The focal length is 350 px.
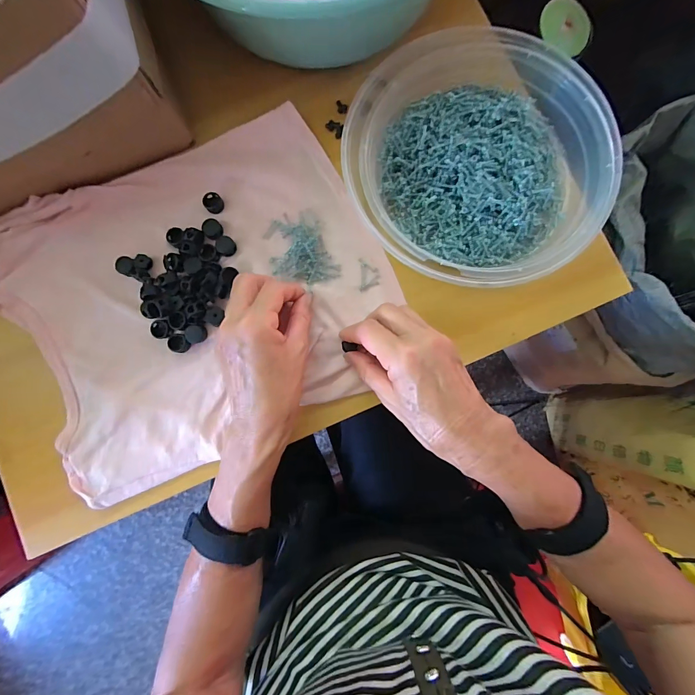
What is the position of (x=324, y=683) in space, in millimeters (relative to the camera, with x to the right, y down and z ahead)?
(-15, 224, 231)

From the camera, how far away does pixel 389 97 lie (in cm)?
29.8

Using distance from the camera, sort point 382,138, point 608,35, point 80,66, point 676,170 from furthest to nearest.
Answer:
point 608,35
point 676,170
point 382,138
point 80,66

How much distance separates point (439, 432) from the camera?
240 millimetres

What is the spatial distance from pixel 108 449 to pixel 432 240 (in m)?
0.340

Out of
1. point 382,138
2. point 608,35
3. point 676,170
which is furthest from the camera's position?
point 608,35

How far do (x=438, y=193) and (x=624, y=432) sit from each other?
571mm

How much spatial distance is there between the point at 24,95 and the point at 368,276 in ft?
0.875

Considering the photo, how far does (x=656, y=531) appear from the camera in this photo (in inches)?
24.03

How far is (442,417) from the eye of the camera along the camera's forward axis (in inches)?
9.32

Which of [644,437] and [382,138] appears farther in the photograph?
[644,437]

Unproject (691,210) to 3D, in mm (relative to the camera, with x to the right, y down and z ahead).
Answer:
(523, -208, 525)

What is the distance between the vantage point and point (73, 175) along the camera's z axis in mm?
305

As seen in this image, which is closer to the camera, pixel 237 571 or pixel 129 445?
pixel 237 571

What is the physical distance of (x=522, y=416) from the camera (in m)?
0.820

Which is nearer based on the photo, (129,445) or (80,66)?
(80,66)

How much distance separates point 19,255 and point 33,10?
21.1 cm

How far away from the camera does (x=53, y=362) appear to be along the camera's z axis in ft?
1.031

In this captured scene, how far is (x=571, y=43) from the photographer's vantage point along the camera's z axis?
490mm

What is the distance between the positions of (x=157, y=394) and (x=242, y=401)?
0.113 metres

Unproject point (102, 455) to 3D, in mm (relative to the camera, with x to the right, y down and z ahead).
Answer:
(-216, 95, 304)

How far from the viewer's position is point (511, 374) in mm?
845

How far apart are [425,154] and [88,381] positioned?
0.365m
